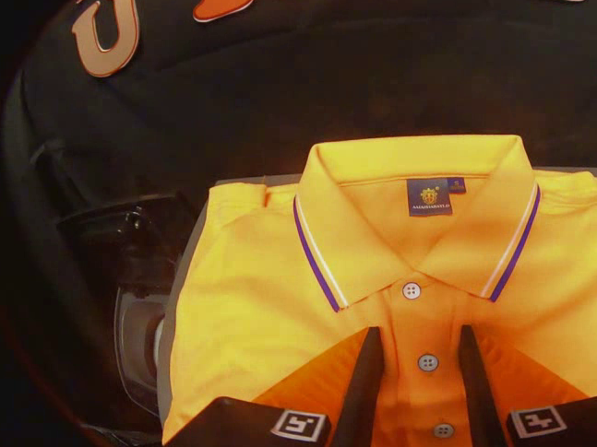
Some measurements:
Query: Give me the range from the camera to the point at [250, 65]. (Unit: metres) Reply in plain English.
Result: The camera is separated from the point at [250, 65] by 0.462 m.
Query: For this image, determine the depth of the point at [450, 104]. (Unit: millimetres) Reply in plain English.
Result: The distance from the camera to the point at [450, 104] is 448 mm.
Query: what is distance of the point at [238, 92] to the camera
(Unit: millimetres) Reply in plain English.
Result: The z-distance from the camera to the point at [238, 92] is 513 mm.
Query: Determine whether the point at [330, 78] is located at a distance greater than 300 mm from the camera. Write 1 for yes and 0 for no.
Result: 1
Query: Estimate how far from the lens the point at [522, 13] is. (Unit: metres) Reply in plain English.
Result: The camera sees the point at [522, 13] at a depth of 0.253 m.
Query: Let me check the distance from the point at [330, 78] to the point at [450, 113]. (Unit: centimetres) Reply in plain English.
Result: Between the point at [330, 78] and the point at [450, 113], the distance is 23.7 cm.
